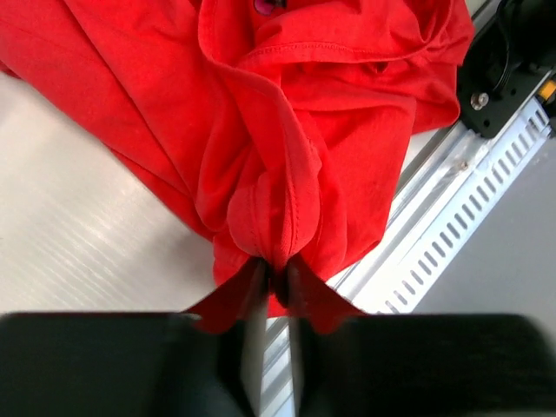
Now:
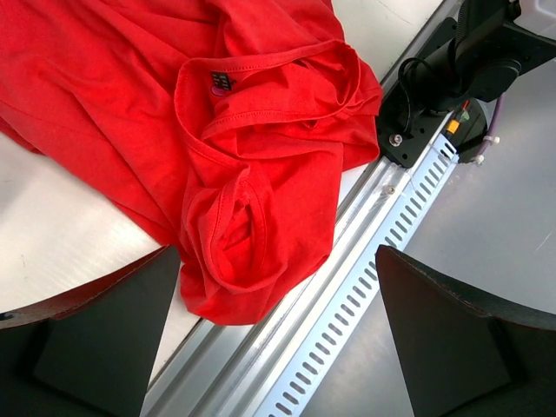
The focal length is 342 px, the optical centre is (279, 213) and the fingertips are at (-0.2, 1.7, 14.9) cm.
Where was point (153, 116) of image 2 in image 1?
[169, 37]
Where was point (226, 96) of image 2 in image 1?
[276, 16]
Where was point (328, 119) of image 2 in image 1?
[401, 64]
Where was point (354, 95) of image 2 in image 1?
[441, 30]
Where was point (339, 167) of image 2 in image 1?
[408, 129]
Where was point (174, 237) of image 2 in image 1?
[188, 202]
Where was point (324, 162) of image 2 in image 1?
[391, 121]
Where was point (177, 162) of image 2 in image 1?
[197, 104]
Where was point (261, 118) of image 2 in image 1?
[319, 53]
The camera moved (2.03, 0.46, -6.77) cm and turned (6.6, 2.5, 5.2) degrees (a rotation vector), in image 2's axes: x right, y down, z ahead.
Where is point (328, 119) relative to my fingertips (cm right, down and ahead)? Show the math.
In image 1: (401, 64)
Lens distortion: small
With the camera's turn undone = (401, 64) rotated by (-6.6, -2.5, -5.2) degrees = (368, 101)
Shift in x = 368 - 328 = 40 px
Pixels from centre = 368 - 279 = 89 px
Depth = (focal length · move right - pixels from centre · move ahead) / shift = (342 · 2.03 - 89 · (-6.77)) / 40 = (694.26 - (-602.53)) / 40 = 1296.79 / 40 = 32.4 cm
Right of the camera = (x - centre x) · depth / focal length = (328 - 279) · 32.4 / 342 = 4.6 cm
Down from the camera = (y - centre y) · depth / focal length = (119 - 213) · 32.4 / 342 = -8.9 cm
From the fingertips = (right, down, depth) - fingertips = (4.6, -8.9, 32.4) - (-0.2, 1.7, 14.9) = (4.8, -10.6, 17.5) cm
Between the fingers? no
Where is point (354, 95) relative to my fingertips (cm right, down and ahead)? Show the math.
In image 1: (441, 30)
Lens distortion: small
With the camera's turn undone = (441, 30) rotated by (-6.6, -2.5, -5.2) degrees = (401, 69)
Shift in x = 401 - 354 = 47 px
Pixels from centre = 401 - 279 = 122 px
Depth = (focal length · move right - pixels from centre · move ahead) / shift = (342 · 2.03 - 122 · (-6.77)) / 47 = (694.26 - (-825.94)) / 47 = 1520.2 / 47 = 32.3 cm
Right of the camera ≈ 7.1 cm
Down from the camera ≈ -11.3 cm
From the fingertips = (right, down, depth) - fingertips = (7.1, -11.3, 32.3) - (-0.2, 1.7, 14.9) = (7.3, -13.0, 17.4) cm
Between the fingers? no
